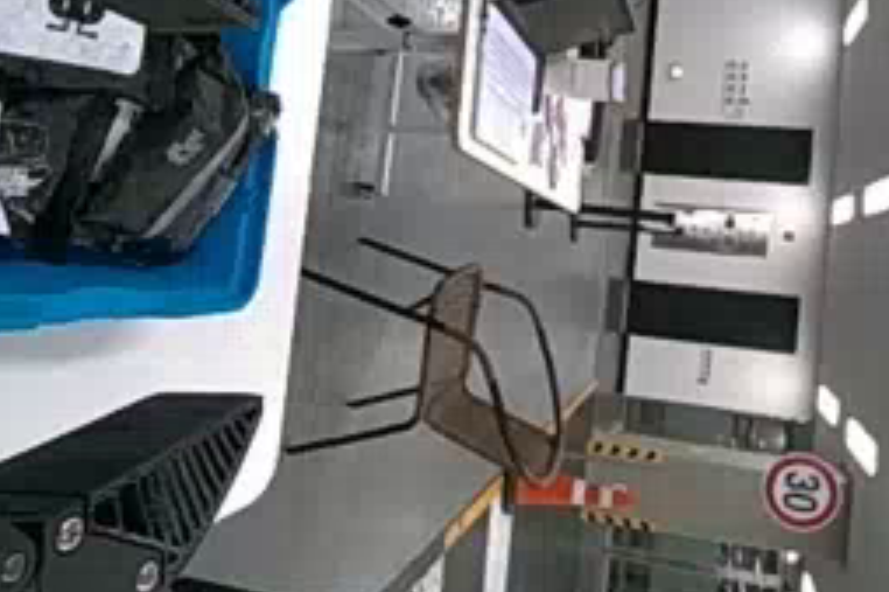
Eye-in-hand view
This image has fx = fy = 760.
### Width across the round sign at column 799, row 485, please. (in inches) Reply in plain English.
The real-world width of the round sign at column 799, row 485 is close to 17.1 in.

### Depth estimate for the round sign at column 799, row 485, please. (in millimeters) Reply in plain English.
The camera is separated from the round sign at column 799, row 485 by 4531 mm.

